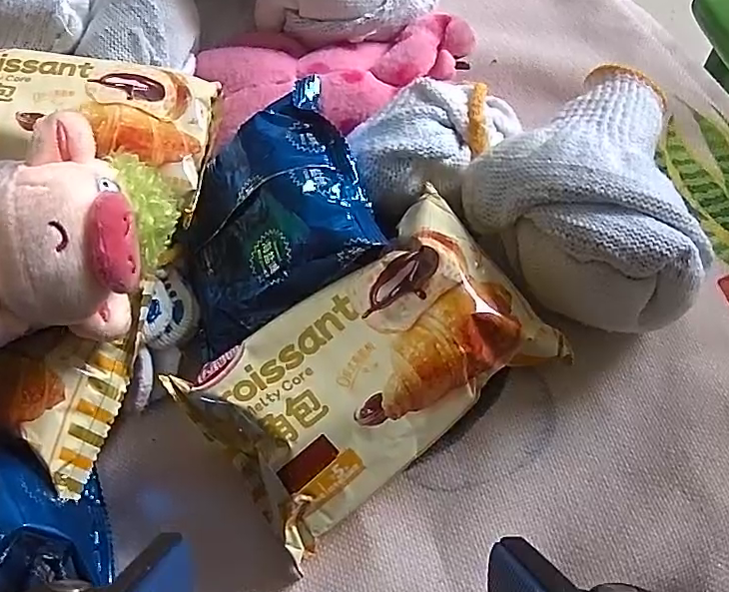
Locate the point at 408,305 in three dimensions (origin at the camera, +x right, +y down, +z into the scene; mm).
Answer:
(14, 3, 232)

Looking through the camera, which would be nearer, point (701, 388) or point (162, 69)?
point (701, 388)

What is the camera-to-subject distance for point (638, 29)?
14.10 inches

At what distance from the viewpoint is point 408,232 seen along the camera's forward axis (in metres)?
0.249

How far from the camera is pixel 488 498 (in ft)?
0.781

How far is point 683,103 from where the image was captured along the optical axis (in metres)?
0.323

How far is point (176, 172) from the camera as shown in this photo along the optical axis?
0.252m

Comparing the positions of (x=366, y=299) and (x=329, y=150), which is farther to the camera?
(x=329, y=150)

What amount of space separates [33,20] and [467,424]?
0.792ft

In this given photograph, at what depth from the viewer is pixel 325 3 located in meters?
0.318

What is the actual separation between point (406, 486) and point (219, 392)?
7.1 cm

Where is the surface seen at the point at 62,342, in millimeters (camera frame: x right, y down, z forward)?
(-101, 14, 236)

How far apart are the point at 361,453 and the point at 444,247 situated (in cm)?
7.1

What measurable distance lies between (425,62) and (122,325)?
180 mm

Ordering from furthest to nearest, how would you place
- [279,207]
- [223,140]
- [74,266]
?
[223,140]
[279,207]
[74,266]

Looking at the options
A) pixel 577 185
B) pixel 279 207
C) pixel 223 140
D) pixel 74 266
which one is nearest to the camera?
pixel 74 266

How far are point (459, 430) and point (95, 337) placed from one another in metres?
0.127

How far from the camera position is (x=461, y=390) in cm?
23.5

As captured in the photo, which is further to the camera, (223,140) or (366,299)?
(223,140)

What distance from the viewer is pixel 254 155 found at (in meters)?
0.266

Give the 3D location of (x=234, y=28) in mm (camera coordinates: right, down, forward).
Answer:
(-62, -131, 343)

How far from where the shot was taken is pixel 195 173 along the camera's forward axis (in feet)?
0.858

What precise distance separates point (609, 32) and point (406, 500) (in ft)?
0.871
